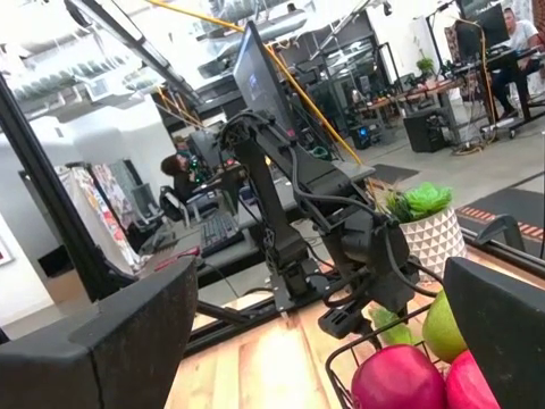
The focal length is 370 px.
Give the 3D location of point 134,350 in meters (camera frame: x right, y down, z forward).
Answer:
(-0.026, 0.028, 0.071)

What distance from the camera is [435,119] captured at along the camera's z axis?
182.41 inches

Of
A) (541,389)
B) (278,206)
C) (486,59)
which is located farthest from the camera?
(486,59)

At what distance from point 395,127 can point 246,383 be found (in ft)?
18.641

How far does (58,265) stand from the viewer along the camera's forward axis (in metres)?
5.034

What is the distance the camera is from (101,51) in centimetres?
415.8

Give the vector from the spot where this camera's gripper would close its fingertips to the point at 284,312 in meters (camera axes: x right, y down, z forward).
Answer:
(0.010, 0.208, 0.667)

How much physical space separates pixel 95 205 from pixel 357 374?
17.021 ft

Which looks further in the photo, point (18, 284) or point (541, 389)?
point (18, 284)

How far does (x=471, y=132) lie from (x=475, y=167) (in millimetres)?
964

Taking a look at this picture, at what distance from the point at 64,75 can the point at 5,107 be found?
13.723 ft

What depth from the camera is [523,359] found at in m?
0.074

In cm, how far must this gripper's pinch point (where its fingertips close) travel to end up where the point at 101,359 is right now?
6.5

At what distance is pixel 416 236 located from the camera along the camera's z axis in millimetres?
664

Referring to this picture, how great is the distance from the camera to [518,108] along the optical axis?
415.5cm

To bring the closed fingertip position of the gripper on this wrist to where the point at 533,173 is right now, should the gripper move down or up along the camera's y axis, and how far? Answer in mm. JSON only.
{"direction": "up", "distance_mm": 277}

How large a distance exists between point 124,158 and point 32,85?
155.6cm

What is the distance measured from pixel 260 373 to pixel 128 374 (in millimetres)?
624

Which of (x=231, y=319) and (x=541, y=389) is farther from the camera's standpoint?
(x=231, y=319)

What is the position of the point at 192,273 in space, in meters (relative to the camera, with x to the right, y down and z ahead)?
(-0.021, 0.018, 0.100)

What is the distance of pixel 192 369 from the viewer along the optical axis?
28.84 inches

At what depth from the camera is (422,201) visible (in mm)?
667

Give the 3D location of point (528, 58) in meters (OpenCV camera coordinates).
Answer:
(2.778, -1.583, 3.850)

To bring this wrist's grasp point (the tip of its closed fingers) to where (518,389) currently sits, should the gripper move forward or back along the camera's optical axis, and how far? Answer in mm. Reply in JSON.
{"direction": "back", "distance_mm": 33}

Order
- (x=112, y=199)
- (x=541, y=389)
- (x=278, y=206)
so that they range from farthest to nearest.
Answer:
(x=112, y=199), (x=278, y=206), (x=541, y=389)

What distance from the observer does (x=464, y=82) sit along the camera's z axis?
4181 mm

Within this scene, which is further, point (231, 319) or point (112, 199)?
point (112, 199)
